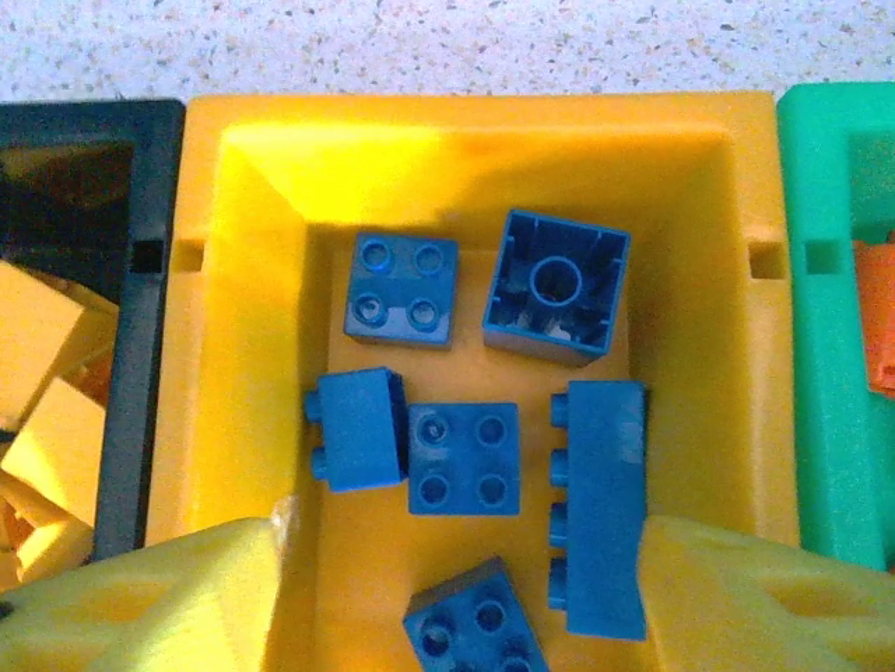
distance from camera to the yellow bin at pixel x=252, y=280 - 124 mm
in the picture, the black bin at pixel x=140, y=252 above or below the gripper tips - above
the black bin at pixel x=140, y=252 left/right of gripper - left
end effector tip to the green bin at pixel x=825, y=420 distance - 69 mm
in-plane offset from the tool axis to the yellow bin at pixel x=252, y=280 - 46 mm left, 30 mm up
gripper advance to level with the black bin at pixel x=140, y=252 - 39 mm
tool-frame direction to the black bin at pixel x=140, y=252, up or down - up
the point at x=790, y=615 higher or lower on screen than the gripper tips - lower
